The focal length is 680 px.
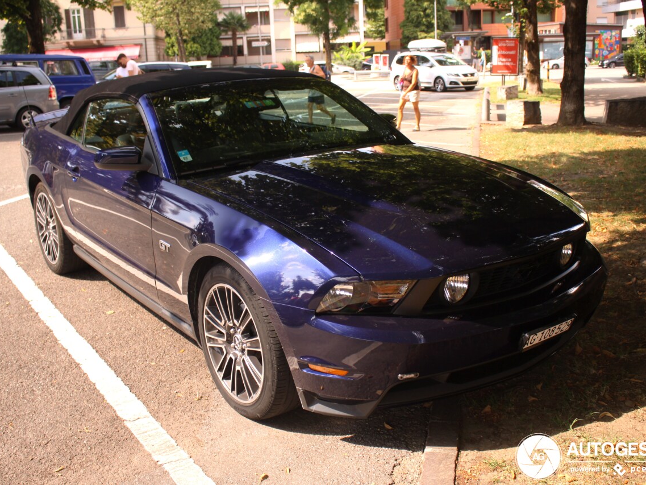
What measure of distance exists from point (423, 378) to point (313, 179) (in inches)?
53.1

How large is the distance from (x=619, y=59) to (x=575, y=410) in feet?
190

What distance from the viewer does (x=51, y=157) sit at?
5.46 m

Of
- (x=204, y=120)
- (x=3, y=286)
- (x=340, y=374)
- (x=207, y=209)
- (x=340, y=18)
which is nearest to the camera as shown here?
(x=340, y=374)

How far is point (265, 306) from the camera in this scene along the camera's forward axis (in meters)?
3.05

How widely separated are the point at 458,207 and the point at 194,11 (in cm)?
6087

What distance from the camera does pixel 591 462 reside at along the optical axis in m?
2.93

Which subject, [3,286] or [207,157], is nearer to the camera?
[207,157]

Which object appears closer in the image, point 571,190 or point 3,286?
point 3,286

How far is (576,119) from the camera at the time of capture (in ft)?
46.2

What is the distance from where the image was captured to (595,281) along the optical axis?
3.50 metres

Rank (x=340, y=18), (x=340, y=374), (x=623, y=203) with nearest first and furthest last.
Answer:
1. (x=340, y=374)
2. (x=623, y=203)
3. (x=340, y=18)

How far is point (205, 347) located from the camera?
3.68 metres

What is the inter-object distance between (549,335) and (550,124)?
12861 millimetres

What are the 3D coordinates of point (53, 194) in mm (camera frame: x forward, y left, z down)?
(5461, 2174, -385)

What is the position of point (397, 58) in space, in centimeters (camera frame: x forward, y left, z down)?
(3058, -337, -834)

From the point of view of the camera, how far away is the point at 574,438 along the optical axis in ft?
10.2

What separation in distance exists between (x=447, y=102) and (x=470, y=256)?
70.9 feet

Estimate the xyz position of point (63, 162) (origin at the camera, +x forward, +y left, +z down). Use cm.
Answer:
(521, 199, -62)

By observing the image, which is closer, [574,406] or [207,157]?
[574,406]

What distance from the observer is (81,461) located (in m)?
3.19

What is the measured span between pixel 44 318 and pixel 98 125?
4.81 feet

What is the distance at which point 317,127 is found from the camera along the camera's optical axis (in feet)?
15.3
